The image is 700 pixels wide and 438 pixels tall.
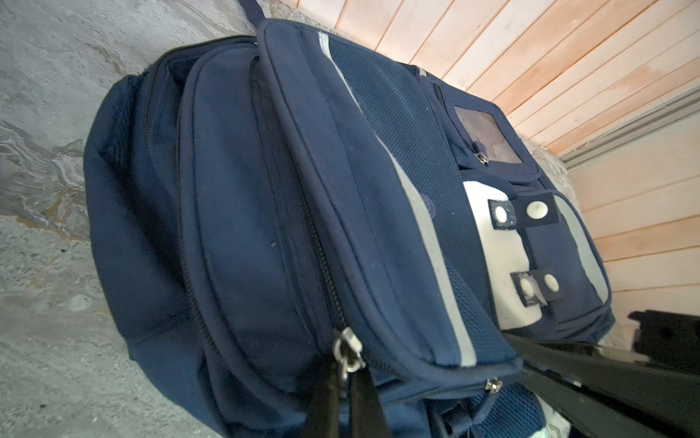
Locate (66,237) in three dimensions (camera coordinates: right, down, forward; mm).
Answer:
(-190, 7, 168)

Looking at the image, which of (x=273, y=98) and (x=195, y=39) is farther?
(x=195, y=39)

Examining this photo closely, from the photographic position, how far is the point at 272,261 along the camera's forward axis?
0.329 ft

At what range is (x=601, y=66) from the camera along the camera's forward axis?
1.522ft

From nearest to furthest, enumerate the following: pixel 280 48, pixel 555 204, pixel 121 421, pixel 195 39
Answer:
pixel 280 48 < pixel 121 421 < pixel 555 204 < pixel 195 39

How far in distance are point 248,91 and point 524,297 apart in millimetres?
230

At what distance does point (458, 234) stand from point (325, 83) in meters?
0.129

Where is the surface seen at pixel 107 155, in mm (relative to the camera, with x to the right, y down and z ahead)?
(-152, -42, 158)

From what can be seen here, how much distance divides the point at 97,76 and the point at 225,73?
6.88 inches

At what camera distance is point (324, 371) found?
8.1 centimetres

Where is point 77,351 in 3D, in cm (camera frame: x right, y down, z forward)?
(-16.8, 7.4, 15.4)

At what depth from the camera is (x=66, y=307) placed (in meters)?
0.158

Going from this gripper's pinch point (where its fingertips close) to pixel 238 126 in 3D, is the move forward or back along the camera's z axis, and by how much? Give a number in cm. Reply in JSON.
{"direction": "forward", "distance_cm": 2.1}

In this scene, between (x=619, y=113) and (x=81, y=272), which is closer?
(x=81, y=272)

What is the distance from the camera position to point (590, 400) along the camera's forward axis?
0.110m

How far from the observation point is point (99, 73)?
208 mm

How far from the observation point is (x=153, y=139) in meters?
0.145

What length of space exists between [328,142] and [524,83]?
0.581 metres

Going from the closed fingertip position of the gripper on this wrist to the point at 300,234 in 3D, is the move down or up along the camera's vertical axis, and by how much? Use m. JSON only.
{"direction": "up", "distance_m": 0.047}

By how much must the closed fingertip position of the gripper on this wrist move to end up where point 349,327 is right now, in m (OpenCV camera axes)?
(0.003, -0.018, -0.008)

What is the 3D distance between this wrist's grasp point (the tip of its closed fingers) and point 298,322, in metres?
0.023

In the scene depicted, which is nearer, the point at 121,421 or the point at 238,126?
the point at 238,126

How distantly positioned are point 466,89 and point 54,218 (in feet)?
2.037

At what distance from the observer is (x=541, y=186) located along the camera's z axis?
0.273 metres

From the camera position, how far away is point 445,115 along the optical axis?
25.1 centimetres

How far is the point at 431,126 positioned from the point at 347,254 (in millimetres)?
170

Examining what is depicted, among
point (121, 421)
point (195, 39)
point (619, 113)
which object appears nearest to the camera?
point (121, 421)
